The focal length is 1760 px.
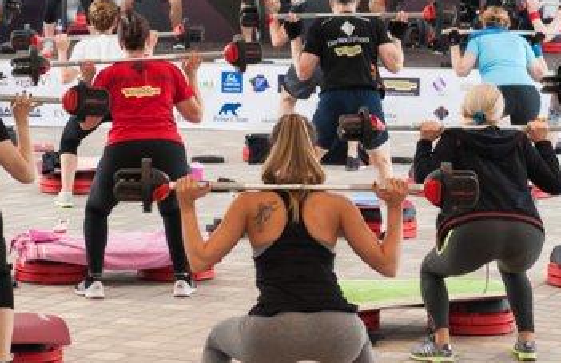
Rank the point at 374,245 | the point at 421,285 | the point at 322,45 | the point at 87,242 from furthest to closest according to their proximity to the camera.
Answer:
the point at 322,45
the point at 87,242
the point at 421,285
the point at 374,245

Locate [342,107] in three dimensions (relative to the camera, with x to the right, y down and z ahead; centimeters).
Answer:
(44, -51, 1231)

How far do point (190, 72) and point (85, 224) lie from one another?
1.06 m

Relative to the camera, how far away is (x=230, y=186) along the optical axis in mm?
6852

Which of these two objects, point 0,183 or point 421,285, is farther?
point 0,183

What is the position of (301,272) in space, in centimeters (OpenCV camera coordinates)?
(8, 34, 658)

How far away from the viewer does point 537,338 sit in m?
9.21

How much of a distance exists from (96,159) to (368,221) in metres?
3.81

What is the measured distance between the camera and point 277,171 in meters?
6.72

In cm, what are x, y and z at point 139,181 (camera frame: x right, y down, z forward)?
(-55, 0, 693)

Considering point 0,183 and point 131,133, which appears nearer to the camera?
point 131,133

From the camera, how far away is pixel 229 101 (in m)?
19.1

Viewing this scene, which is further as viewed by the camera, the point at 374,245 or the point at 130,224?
the point at 130,224

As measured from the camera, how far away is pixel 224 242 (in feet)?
21.8

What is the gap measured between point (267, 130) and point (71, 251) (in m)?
8.41

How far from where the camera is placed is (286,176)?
22.0 feet

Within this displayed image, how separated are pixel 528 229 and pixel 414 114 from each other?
10.7 meters

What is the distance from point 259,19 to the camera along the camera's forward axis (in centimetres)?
1446

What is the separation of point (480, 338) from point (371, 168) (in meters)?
7.02

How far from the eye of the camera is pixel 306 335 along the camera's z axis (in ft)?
21.4

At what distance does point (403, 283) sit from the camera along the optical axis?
9561 millimetres

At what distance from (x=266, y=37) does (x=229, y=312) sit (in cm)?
1383

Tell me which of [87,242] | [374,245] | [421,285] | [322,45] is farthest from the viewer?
[322,45]
